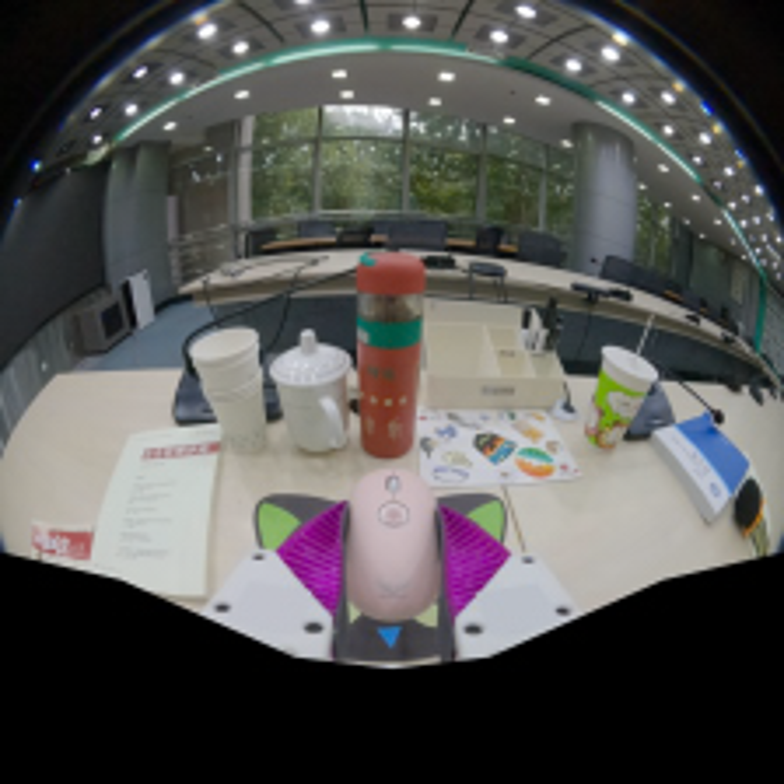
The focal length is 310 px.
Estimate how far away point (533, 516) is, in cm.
28.0
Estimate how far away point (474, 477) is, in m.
0.329
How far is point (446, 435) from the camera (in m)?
0.390
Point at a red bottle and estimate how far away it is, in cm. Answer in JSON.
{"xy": [390, 288], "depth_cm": 25.7}
